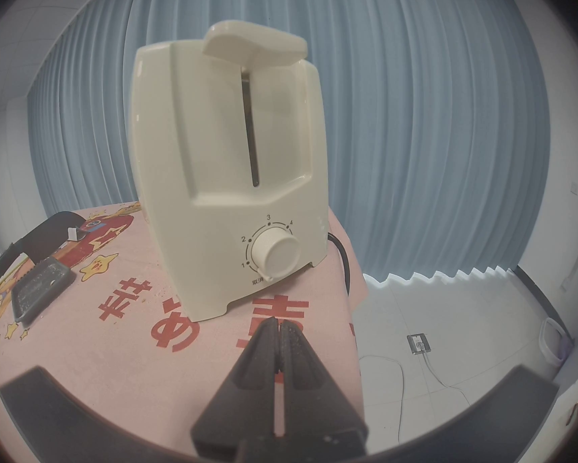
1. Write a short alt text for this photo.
A robot gripper's view of a cream toaster on a pink patterned tablecloth in front of a blue curtain.
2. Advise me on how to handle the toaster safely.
Make sure it is unplugged and cool, then hold it firmly by the sides of its body and keep the cord from snagging.
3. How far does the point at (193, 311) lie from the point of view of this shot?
Roughly 3.9 inches from the viewpoint.
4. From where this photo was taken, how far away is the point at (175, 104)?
2.3 inches or so.
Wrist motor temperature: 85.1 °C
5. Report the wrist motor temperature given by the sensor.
The wrist motor temperature is 85.1 °C.
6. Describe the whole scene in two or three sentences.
A cream-colored toaster stands on a table covered with a pink cloth printed with red characters and yellow stars. Behind it hangs a long, pleated blue curtain, and a pale floor with cables is visible to the right. Dark gripper parts show along the bottom edge of the view.
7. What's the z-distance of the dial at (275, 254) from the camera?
Maybe 3.9 inches.
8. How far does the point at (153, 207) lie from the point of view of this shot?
The point at (153, 207) sits about 2.6 inches away.
